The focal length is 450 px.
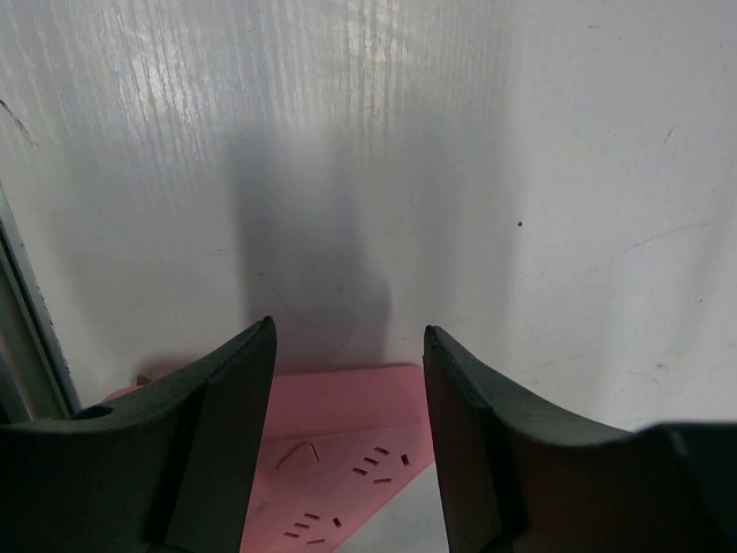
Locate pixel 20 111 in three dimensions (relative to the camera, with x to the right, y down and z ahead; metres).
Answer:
(-0.108, -0.052, 0.139)

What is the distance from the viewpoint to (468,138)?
0.167m

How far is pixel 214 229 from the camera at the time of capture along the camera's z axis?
0.538 feet

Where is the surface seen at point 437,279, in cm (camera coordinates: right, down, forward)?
(2.9, 0.0, 18.8)

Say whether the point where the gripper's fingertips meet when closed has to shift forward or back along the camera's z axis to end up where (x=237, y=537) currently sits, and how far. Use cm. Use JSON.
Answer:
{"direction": "back", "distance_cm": 3.9}

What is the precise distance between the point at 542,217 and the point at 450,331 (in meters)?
0.062

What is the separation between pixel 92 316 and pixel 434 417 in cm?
13.2

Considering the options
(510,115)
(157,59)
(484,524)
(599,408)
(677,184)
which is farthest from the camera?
(599,408)

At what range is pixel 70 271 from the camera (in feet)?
0.528

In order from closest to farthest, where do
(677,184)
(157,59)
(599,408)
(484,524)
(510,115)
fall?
(484,524) < (157,59) < (510,115) < (677,184) < (599,408)

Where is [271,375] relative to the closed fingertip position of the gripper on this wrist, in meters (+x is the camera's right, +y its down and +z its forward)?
(-0.024, 0.012, -0.008)

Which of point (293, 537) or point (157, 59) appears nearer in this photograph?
point (157, 59)

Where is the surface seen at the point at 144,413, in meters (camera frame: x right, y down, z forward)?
(-0.037, 0.022, 0.075)

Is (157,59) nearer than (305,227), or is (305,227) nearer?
(157,59)

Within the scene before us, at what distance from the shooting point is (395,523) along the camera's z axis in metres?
0.243

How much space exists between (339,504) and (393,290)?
3.46 inches

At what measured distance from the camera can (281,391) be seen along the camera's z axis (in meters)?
0.171

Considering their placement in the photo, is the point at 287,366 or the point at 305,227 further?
the point at 287,366

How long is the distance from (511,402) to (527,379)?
0.480 ft

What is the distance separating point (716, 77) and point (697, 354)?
136 mm

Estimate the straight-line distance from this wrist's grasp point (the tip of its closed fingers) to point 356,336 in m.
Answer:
0.043

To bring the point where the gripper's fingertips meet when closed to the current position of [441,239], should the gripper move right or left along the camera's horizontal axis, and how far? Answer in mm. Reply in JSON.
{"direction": "right", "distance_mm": 36}

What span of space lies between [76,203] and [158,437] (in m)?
0.120

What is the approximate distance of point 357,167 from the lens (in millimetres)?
164

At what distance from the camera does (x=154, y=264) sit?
6.51 inches

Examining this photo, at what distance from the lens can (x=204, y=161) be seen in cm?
15.4

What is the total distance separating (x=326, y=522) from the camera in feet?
0.599
